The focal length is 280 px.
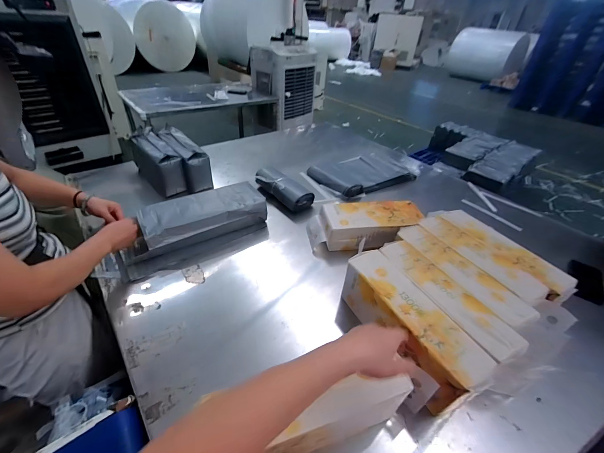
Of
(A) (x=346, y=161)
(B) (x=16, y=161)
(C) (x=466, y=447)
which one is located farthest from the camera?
(A) (x=346, y=161)

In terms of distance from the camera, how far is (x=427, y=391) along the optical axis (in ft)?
1.480

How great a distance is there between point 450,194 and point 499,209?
0.185m

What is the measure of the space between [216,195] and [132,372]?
1.711 ft

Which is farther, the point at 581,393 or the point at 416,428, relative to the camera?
the point at 581,393

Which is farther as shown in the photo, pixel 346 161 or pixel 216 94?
pixel 216 94

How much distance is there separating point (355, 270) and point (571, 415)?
490mm

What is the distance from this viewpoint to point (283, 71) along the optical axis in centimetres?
246.6

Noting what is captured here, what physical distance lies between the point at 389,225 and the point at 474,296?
30.0 cm

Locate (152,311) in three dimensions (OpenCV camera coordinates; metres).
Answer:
(-0.342, 0.194, 0.633)

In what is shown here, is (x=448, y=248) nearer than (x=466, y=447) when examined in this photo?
No

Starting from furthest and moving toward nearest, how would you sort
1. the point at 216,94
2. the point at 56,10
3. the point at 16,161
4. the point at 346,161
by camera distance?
the point at 216,94 > the point at 56,10 > the point at 346,161 > the point at 16,161

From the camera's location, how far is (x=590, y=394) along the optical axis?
56.0 centimetres

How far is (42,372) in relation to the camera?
613mm

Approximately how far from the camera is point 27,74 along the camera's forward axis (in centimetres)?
156.8

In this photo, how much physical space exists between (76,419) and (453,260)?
0.865 meters

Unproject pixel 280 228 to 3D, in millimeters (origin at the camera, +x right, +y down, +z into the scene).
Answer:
(-70, 8, 916)

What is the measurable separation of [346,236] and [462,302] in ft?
1.124

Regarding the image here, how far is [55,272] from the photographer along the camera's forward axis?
1.791 ft

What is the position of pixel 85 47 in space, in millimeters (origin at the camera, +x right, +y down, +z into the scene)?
(-1376, -1138, 1751)

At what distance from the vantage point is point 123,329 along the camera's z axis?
59.4cm

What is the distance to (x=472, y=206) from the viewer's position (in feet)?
3.611

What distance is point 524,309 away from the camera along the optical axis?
548 mm
